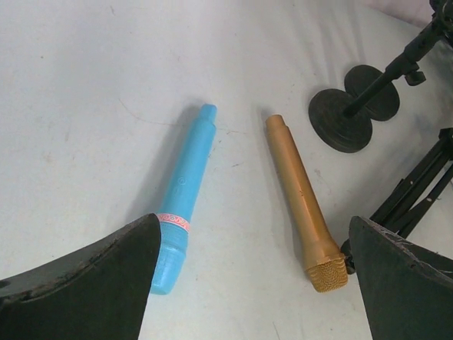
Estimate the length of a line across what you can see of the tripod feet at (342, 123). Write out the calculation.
True size ~ 10.9 cm
Opposite edges: (316, 94), (363, 147)
Size in pixels = sqrt((363 - 316)**2 + (147 - 94)**2) = 71 px
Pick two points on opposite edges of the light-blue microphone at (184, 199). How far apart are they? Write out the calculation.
True size ~ 3.0 cm
Opposite edges: (166, 195), (195, 202)
Size in pixels = sqrt((195 - 166)**2 + (202 - 195)**2) = 30 px
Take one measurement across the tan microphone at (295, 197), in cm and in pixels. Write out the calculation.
True size ~ 22.7 cm
Opposite edges: (266, 128), (335, 288)
Size in pixels = sqrt((335 - 266)**2 + (288 - 128)**2) = 174 px
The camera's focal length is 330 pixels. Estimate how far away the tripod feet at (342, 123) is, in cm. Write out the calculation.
Distance = focal length * true size / size in pixels = 330 * 10.9 / 71 = 50.7 cm
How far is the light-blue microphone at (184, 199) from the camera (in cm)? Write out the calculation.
Distance = focal length * true size / size in pixels = 330 * 3.0 / 30 = 33.0 cm
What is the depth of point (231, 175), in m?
0.41
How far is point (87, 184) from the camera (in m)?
0.34
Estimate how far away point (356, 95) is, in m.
0.55
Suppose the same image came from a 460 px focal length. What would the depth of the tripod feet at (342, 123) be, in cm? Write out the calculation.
Distance = focal length * true size / size in pixels = 460 * 10.9 / 71 = 70.6 cm
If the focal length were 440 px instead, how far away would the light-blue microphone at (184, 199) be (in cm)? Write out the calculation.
Distance = focal length * true size / size in pixels = 440 * 3.0 / 30 = 44.0 cm
